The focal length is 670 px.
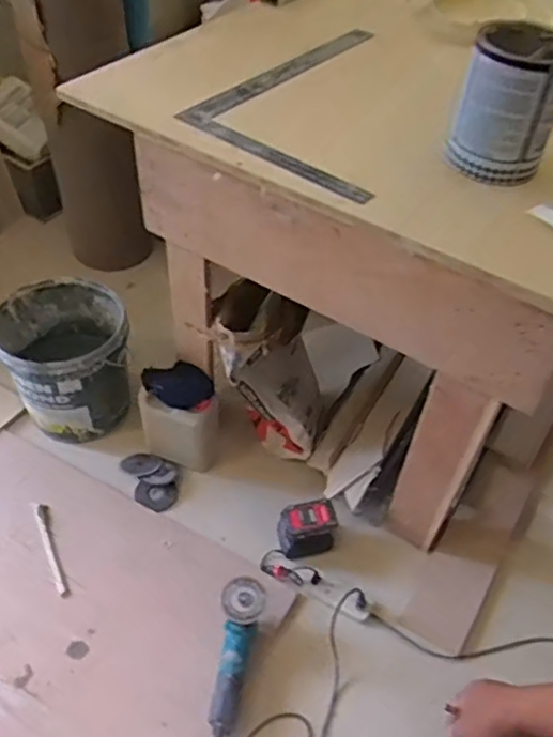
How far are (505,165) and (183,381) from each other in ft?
2.92

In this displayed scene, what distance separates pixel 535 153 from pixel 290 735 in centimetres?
115.2

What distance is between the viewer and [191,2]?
2.60m

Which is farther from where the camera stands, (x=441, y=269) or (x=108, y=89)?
(x=108, y=89)

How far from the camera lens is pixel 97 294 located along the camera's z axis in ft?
5.60

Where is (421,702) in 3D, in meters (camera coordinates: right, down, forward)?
(0.299, 0.685, 1.348)

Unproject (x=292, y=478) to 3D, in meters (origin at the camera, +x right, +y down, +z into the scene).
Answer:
(0.041, 0.282, 1.707)

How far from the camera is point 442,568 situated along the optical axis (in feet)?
5.04

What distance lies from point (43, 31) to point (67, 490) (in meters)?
1.15

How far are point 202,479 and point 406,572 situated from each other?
55.0 cm

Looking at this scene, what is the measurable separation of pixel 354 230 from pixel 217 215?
0.30 meters

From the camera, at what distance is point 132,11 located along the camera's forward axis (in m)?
1.94

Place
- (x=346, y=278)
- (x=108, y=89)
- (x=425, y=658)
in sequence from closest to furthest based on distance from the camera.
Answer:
(x=346, y=278) → (x=108, y=89) → (x=425, y=658)

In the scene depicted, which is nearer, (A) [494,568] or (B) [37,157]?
(A) [494,568]

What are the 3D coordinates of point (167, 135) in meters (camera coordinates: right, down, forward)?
(-0.193, -0.413, 1.207)

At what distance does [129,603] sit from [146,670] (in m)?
0.14

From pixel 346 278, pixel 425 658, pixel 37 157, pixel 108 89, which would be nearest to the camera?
pixel 346 278

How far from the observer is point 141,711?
1304mm

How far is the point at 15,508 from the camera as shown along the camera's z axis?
1.62 meters

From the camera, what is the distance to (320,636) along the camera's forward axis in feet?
4.66

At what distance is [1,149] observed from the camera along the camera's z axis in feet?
7.81

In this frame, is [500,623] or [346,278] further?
[500,623]

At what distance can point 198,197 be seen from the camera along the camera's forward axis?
4.099 feet
